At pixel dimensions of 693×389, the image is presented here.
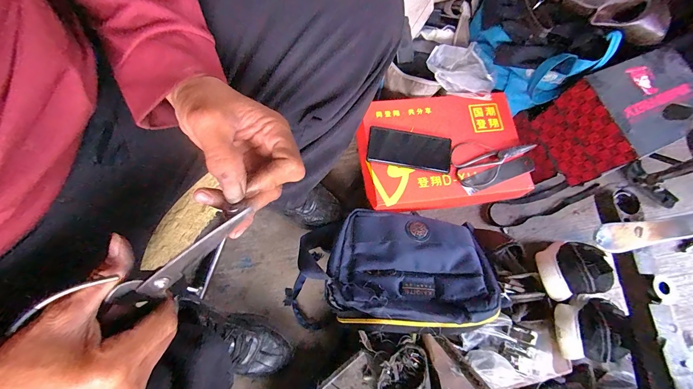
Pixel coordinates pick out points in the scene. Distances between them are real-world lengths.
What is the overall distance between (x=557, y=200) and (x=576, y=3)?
0.38m

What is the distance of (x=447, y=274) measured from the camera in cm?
51.1

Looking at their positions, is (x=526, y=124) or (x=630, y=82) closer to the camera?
(x=630, y=82)

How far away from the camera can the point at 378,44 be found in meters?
0.30

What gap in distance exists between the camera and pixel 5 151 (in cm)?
19.8

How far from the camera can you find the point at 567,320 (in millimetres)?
485

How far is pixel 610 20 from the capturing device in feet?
1.64

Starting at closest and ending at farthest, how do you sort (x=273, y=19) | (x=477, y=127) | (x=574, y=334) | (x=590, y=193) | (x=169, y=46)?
(x=169, y=46)
(x=273, y=19)
(x=574, y=334)
(x=477, y=127)
(x=590, y=193)

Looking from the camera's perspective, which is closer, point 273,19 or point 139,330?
point 139,330

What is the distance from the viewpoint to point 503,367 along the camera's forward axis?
0.46m

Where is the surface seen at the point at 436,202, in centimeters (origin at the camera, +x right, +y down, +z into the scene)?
(16.4, 1.5, 56.5)

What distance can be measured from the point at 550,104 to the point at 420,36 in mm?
282

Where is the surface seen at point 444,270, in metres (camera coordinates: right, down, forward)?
(0.163, 0.126, 0.514)

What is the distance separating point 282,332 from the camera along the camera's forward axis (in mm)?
583

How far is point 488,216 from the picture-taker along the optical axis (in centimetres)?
66.0

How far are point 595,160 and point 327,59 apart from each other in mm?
520

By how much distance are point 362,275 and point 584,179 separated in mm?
452

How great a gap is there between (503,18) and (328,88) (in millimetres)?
441

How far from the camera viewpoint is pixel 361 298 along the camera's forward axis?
19.52 inches

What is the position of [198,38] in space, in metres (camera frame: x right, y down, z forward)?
(-0.126, -0.132, 0.262)

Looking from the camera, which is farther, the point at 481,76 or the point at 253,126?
the point at 481,76

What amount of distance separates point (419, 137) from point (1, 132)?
521 millimetres

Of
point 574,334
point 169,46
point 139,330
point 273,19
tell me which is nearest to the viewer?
point 139,330
